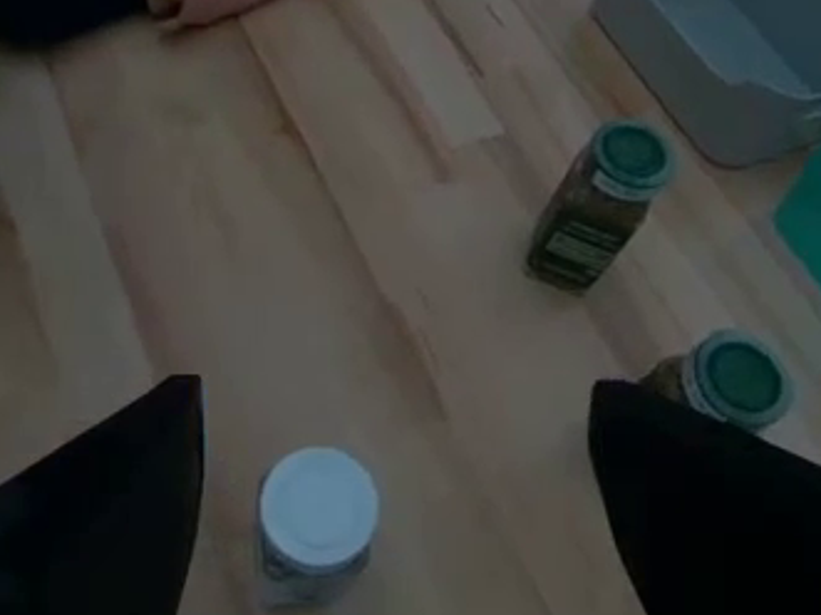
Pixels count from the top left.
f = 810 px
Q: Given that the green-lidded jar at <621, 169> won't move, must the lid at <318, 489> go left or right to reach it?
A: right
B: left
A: A
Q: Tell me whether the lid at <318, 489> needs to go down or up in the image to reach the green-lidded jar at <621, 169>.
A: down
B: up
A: B
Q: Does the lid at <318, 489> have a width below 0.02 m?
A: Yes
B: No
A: B
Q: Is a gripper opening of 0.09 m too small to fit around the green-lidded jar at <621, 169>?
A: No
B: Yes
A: A
